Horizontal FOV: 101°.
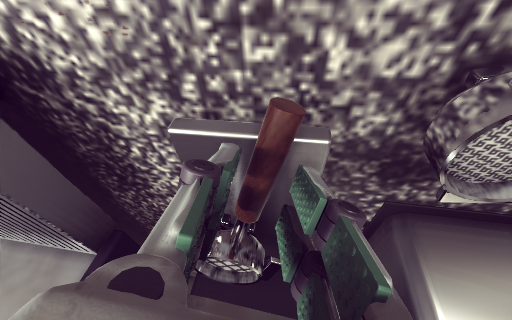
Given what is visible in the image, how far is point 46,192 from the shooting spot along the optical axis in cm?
21.3

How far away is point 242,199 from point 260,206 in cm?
1.4

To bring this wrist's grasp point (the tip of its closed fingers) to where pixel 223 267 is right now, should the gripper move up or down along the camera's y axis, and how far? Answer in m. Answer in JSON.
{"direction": "down", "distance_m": 0.089}

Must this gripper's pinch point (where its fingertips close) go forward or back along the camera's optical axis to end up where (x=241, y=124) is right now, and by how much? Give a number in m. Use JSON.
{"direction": "forward", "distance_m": 0.029}

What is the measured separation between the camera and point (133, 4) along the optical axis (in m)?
0.126

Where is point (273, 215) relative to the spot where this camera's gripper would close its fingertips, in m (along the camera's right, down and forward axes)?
(0.016, 0.032, 0.095)

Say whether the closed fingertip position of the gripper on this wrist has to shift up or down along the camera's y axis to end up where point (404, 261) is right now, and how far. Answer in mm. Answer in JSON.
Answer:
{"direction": "down", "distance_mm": 69}

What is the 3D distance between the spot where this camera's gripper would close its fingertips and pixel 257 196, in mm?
21

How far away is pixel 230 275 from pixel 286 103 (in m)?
0.194

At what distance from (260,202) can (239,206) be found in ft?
0.059

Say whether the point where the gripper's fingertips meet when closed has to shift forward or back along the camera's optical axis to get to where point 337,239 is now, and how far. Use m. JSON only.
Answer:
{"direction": "back", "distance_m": 0.047}

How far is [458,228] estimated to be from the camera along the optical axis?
208 mm

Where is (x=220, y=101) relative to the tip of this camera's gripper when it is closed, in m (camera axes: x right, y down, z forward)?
(-0.030, -0.071, 0.039)

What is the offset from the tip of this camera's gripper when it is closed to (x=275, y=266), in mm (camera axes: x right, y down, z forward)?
(15, 69, 63)

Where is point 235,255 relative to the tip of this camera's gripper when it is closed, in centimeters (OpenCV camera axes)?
(-1.9, 5.6, 5.5)

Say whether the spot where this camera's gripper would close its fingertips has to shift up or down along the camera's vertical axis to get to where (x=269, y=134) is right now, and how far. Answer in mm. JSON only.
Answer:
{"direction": "up", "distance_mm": 40}

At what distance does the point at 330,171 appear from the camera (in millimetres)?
203

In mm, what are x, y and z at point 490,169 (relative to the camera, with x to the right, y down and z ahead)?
(128, 5, 117)

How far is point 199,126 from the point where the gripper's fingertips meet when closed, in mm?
73

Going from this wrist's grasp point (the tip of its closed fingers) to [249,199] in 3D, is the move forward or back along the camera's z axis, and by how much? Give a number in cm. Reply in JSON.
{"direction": "forward", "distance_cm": 2.4}
